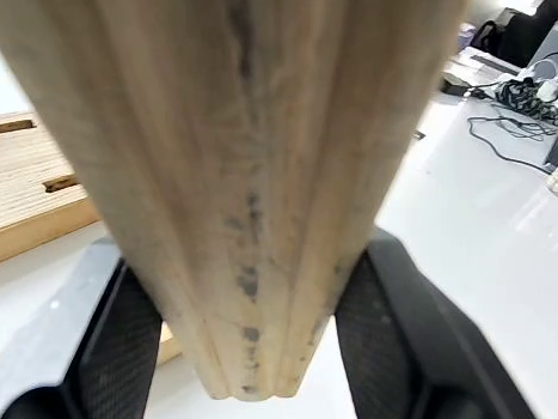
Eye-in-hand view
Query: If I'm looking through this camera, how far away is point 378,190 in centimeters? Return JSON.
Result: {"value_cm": 5.6}
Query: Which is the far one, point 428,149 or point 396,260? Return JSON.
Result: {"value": "point 428,149"}
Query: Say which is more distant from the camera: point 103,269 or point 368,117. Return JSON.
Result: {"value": "point 103,269"}
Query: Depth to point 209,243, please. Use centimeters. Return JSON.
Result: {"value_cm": 6.0}
